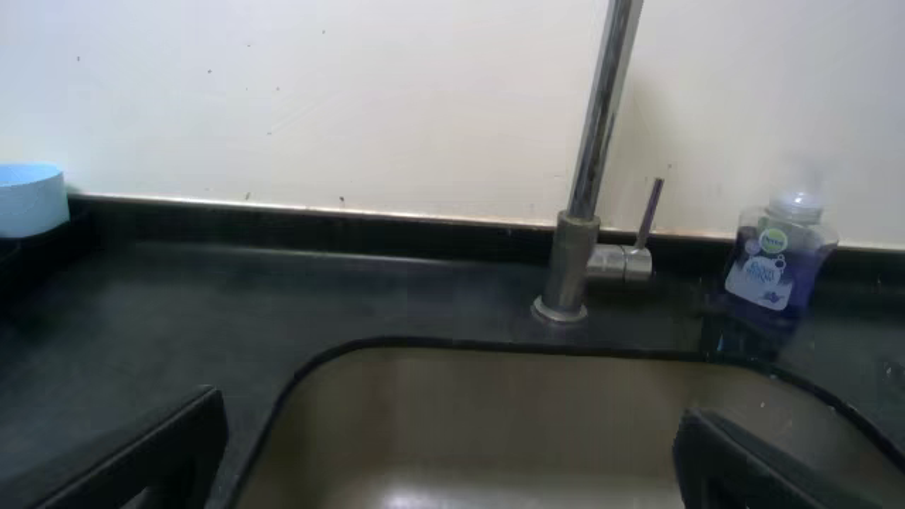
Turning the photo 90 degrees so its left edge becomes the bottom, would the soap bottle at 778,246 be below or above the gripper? above
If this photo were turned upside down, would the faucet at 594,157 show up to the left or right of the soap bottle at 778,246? right
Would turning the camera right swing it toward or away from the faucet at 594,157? toward
